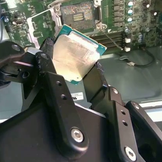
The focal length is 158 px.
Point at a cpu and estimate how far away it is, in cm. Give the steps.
Location: (76, 58)
Opposite edges: (53, 45), (92, 66)
Size in pixels = sqrt((92 - 53)^2 + (66 - 45)^2) = 44 px
Real size: about 4.1 cm
Distance = focal length * real size / size in pixels = 158 * 4.1 / 44 = 14.7 cm
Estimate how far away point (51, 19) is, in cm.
29.5
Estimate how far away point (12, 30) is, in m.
0.310
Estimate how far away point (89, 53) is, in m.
0.140
